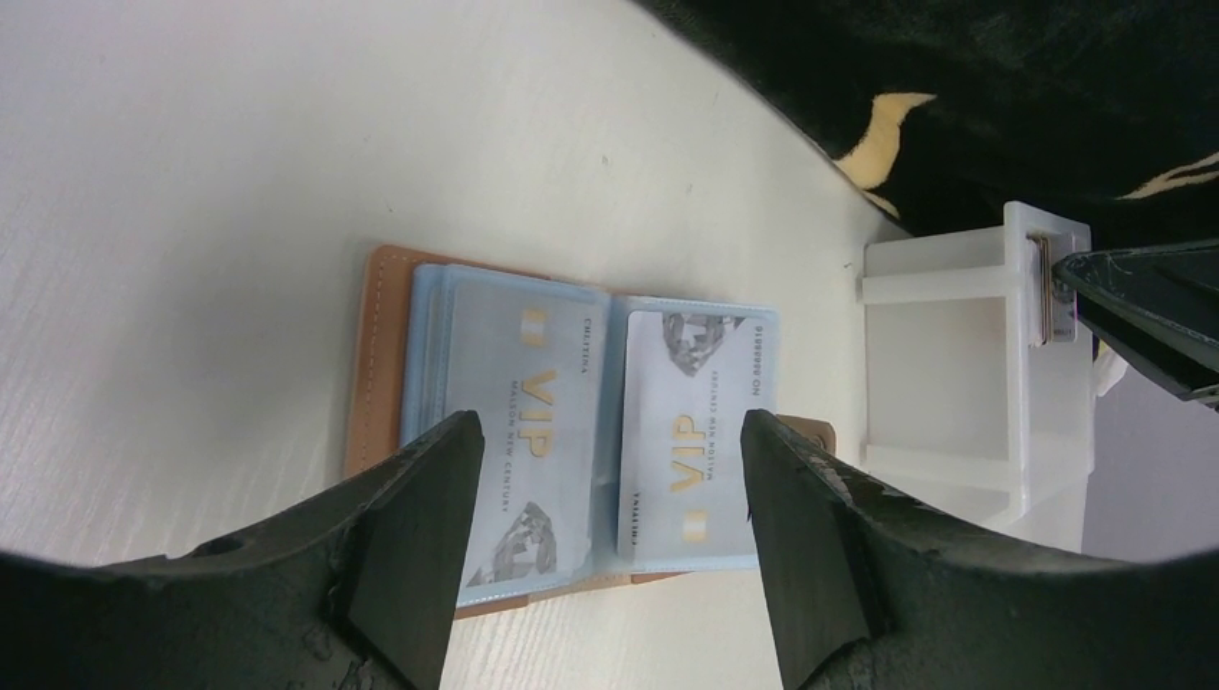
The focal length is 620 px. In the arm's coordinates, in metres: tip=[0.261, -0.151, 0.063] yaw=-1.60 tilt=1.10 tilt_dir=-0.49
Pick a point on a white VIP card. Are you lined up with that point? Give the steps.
White VIP card: at (700, 355)
Going straight down, the gripper lands at: (512, 415)
Gap right in the image ~ 0.068 m
Gap up in the image ~ 0.018 m
Image right, in the arm's axes = (cos(yaw), sin(yaw)) = (cos(-1.60), sin(-1.60)) = (-0.029, -1.000)
Image up, in the arm's axes = (-sin(yaw), cos(yaw)) = (1.000, -0.029)
Move = gap right * image right + gap up * image up = 0.068 * (-0.029, -1.000) + 0.018 * (1.000, -0.029) = (0.016, -0.069) m
Goal = tip + move = (0.261, -0.151) + (0.016, -0.069) = (0.277, -0.220) m
Length of the move = sqrt(0.016**2 + (-0.069)**2) = 0.071 m
Lined up (within 0.02 m)? 0.071 >= 0.02, so no
